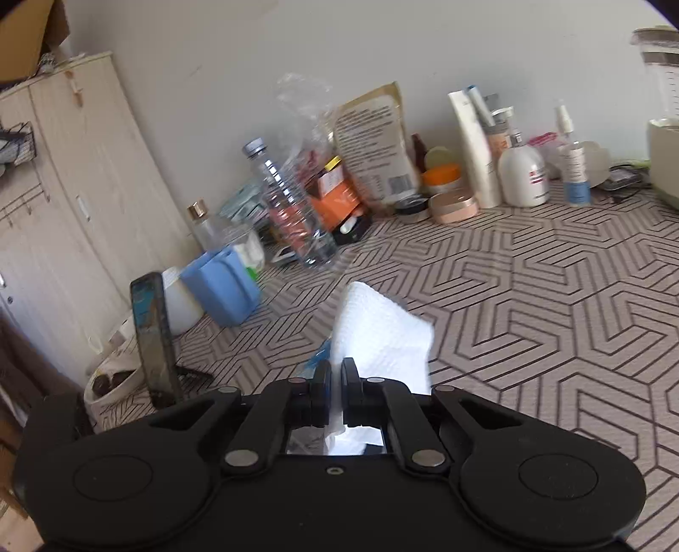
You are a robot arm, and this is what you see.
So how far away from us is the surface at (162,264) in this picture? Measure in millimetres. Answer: 1029
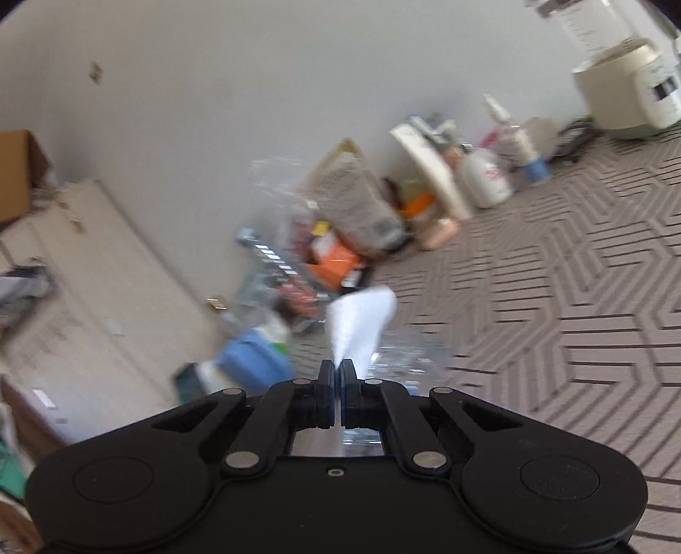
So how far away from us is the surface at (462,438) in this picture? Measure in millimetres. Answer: 65
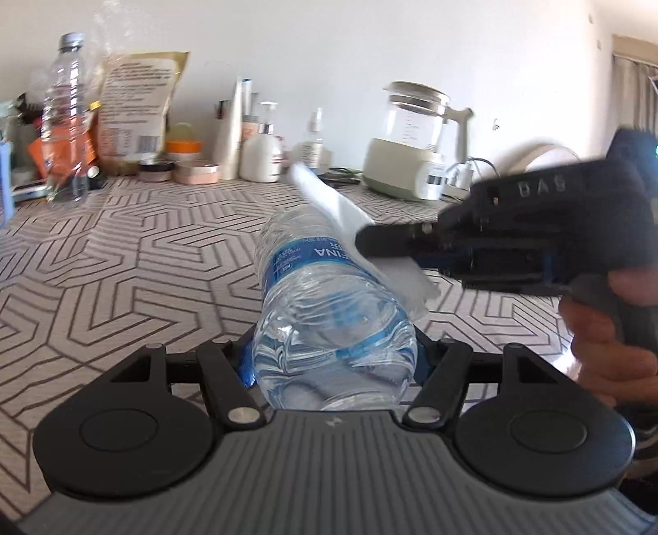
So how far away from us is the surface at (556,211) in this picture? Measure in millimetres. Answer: 94
